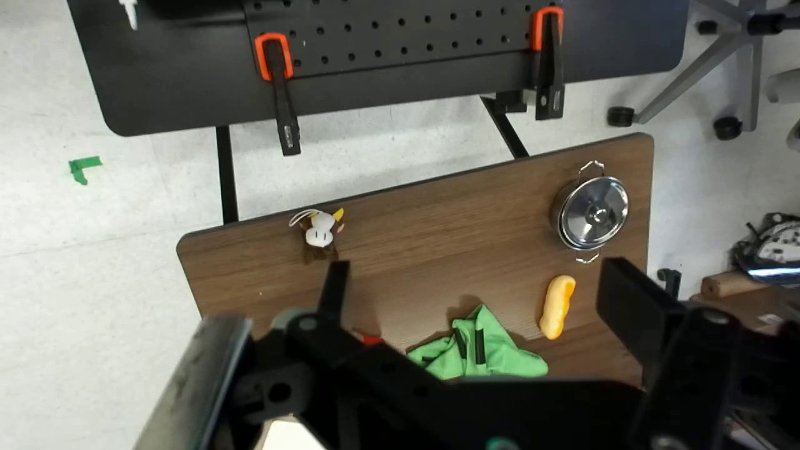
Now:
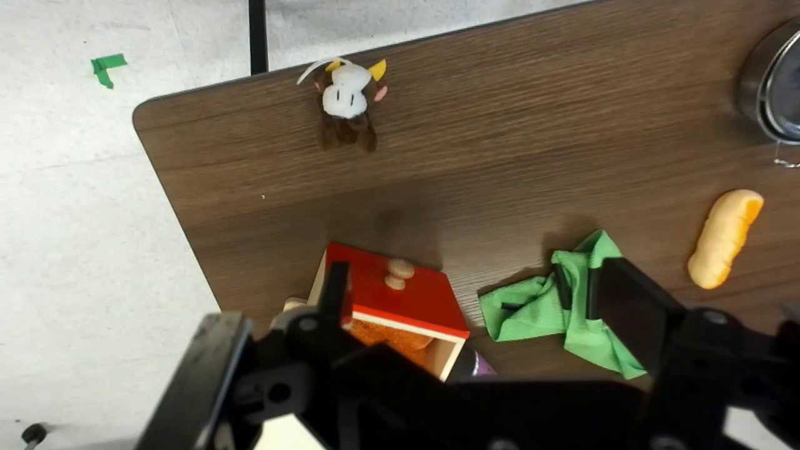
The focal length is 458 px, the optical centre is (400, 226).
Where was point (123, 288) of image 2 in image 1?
[78, 365]
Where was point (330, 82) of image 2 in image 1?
[310, 225]
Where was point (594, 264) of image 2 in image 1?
[478, 327]
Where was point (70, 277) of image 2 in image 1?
[23, 358]
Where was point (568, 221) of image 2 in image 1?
[461, 299]
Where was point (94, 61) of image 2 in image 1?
[71, 162]
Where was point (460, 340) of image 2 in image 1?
hidden
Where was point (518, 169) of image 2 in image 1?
[427, 268]
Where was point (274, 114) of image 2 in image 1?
[271, 241]
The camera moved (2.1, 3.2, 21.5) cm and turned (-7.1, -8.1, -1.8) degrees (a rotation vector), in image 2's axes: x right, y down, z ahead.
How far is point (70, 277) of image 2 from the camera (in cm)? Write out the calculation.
Match in image 1: (23, 358)
Lens distortion: small
Corrected for the turn = (23, 358) rotated by (7.1, 8.1, 1.8) degrees = (126, 279)
Disparity in x = 126 − 70 = 56 px
Pixels from centre = 126 − 400 = -274 px
Depth = (focal length × move right − pixels from centre × move ahead) / disparity = (458 × 2.1 − (-274) × 21.5) / 56 = (961.8 − (-5891)) / 56 = 6852.8 / 56 = 122.4 cm
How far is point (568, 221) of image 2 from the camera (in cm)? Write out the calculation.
Match in image 1: (461, 299)
Lens distortion: small
Corrected for the turn = (461, 299) rotated by (7.1, 8.1, 1.8) degrees = (526, 246)
Disparity in x = 526 − 568 = -42 px
Pixels from centre = 526 − 400 = 126 px
Depth = (focal length × move right − pixels from centre × move ahead) / disparity = (458 × 2.1 − 126 × 21.5) / (-42) = (961.8 − 2709) / (-42) = -1747.2 / (-42) = 41.6 cm
